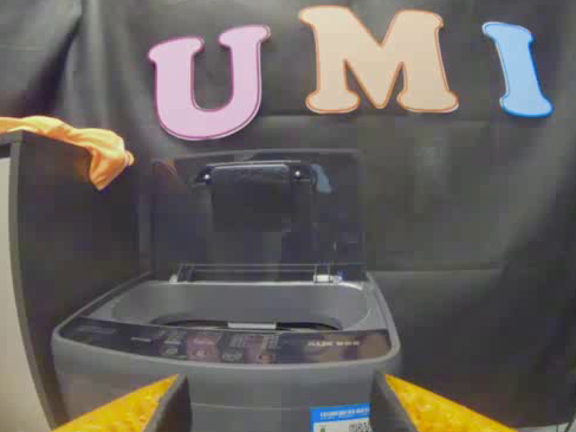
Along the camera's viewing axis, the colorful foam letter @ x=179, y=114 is 83 cm out.
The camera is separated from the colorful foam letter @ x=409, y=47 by 74 cm.
